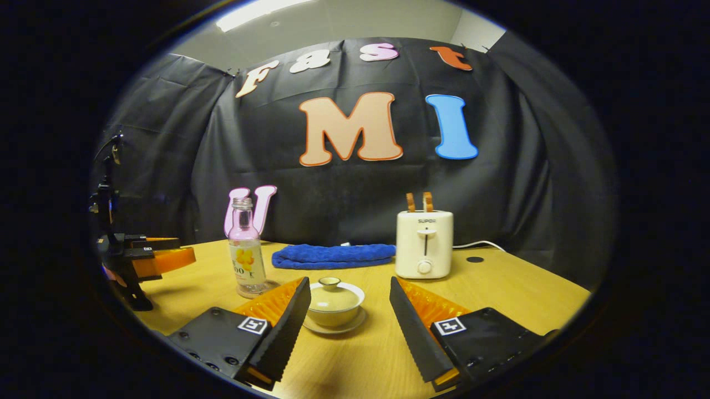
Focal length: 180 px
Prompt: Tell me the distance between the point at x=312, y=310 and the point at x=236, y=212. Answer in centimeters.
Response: My estimate is 22.9 centimeters.

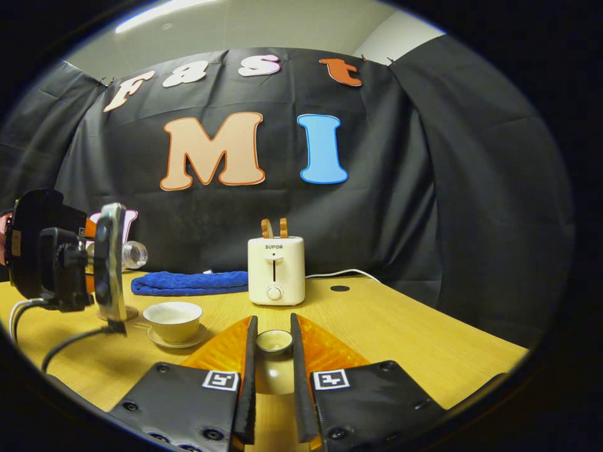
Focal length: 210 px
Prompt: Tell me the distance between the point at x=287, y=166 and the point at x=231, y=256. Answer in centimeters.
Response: My estimate is 41.9 centimeters.

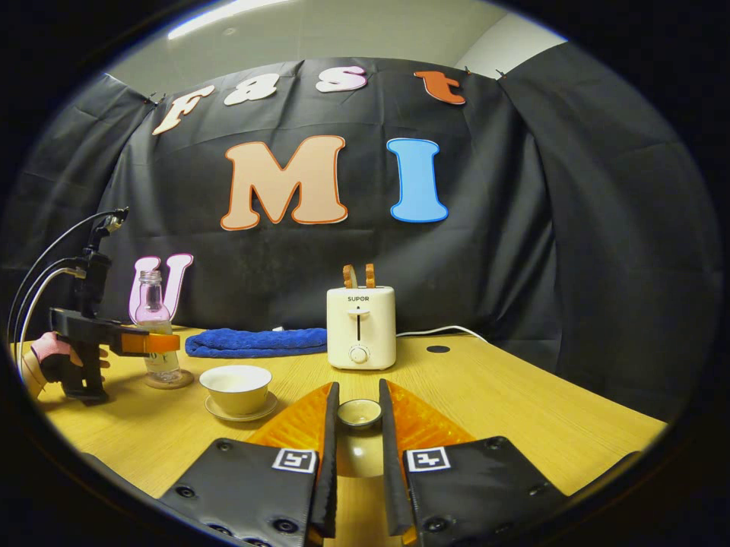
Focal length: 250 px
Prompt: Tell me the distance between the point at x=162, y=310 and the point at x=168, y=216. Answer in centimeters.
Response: My estimate is 65.2 centimeters.

